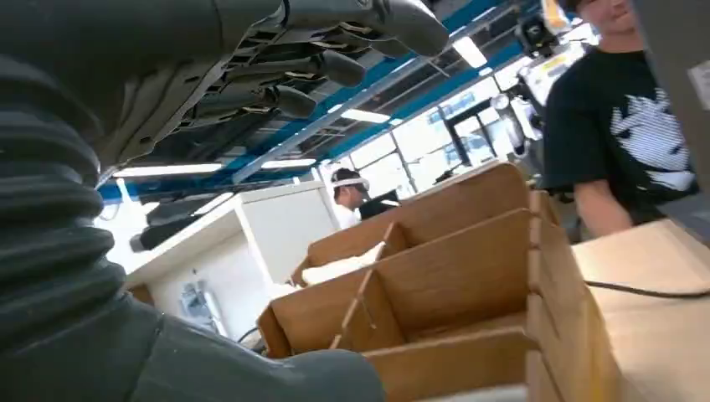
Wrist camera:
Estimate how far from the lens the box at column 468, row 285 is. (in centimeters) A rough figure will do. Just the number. 21
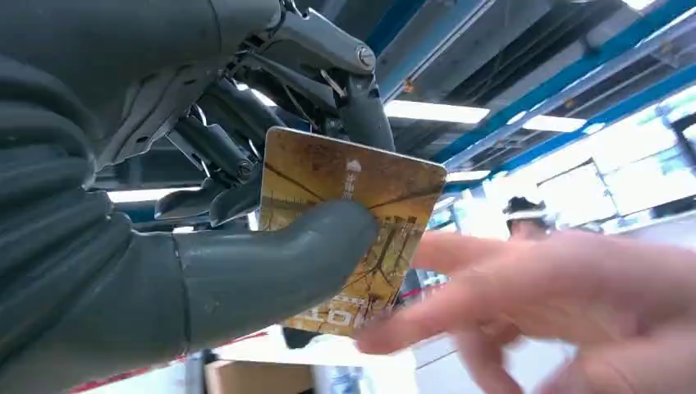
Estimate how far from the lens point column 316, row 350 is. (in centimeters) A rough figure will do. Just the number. 43
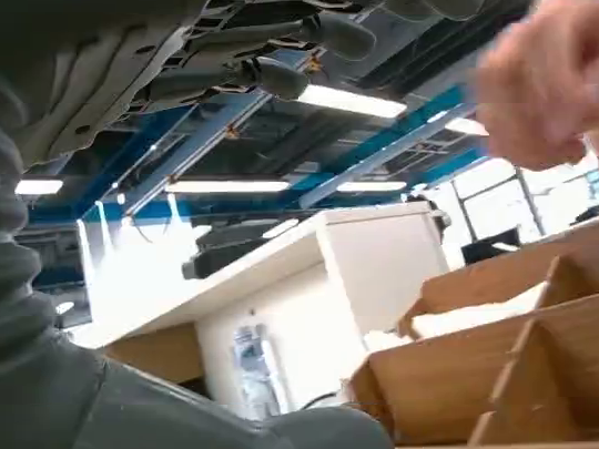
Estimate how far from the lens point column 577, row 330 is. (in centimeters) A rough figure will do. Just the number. 18
